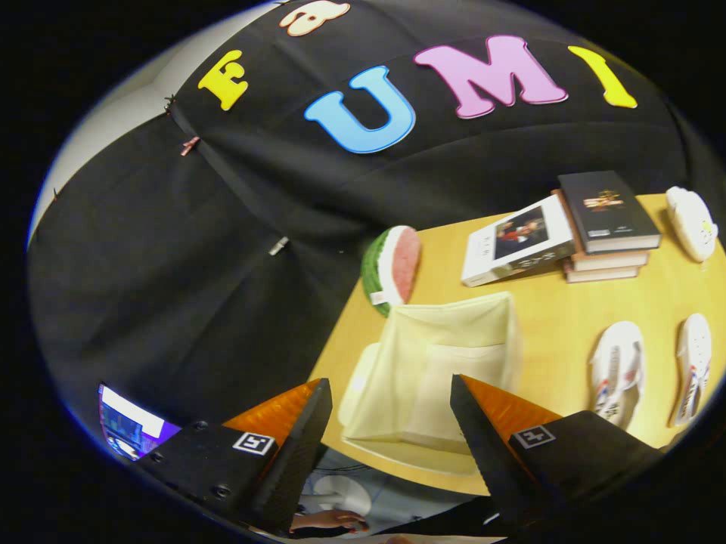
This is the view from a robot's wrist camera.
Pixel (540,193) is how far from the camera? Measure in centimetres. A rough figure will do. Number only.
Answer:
62
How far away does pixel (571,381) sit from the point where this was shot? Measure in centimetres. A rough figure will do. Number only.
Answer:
25
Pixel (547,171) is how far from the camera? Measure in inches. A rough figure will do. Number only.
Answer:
22
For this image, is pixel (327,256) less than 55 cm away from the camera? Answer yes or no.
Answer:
no
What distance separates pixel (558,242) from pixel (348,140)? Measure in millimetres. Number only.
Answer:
729
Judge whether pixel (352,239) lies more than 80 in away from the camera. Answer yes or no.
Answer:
no
